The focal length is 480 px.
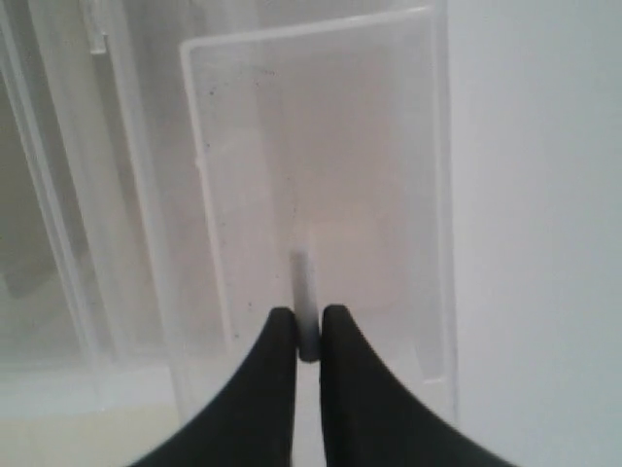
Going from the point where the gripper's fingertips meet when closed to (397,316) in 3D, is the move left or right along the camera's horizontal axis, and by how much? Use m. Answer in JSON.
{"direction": "right", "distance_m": 0.040}

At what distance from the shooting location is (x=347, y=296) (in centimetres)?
22.0

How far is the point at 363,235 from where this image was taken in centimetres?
20.9

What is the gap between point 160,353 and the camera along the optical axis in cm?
23.7

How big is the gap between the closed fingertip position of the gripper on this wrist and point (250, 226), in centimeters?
10.1

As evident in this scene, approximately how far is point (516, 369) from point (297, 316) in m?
0.159

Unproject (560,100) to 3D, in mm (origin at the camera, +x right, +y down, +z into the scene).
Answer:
(99, -45, 190)

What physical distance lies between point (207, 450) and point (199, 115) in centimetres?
15.8

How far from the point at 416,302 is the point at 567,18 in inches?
4.99

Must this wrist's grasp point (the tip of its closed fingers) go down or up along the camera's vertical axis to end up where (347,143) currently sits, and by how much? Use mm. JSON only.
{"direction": "up", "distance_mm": 61}

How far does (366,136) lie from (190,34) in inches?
3.17

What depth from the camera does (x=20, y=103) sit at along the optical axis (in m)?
0.199

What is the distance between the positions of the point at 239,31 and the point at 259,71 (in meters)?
0.017

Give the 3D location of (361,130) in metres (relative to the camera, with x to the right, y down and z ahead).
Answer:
(0.021, -0.034, 0.195)

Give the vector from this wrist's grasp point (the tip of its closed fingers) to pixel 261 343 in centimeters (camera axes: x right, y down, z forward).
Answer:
(-0.9, -0.6, -2.3)

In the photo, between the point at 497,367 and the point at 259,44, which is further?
the point at 497,367

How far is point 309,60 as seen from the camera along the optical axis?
0.189 metres

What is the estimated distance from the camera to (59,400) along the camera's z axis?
0.244m

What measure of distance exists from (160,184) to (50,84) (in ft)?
0.192

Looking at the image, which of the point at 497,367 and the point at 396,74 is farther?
the point at 497,367

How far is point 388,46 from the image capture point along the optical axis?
18.5 centimetres

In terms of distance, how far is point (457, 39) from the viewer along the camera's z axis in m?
0.184

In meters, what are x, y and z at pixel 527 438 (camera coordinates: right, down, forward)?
(0.106, 0.110, 0.236)

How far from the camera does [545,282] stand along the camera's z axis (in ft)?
0.697
